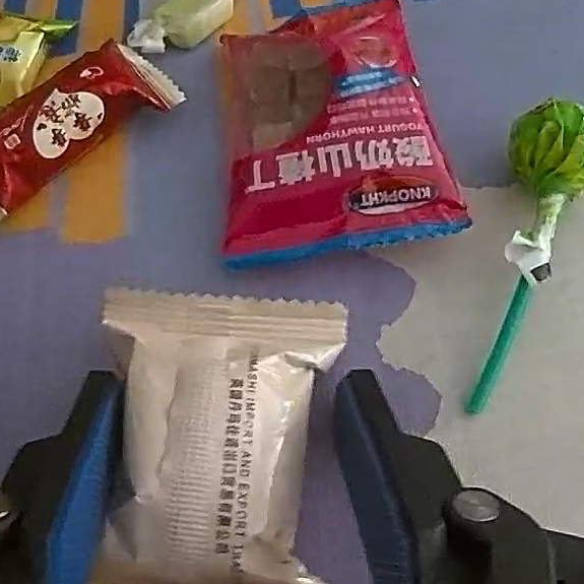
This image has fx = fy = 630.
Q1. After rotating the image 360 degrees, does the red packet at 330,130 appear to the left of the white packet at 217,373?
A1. No.

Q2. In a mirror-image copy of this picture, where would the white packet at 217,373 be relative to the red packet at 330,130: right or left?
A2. Right.

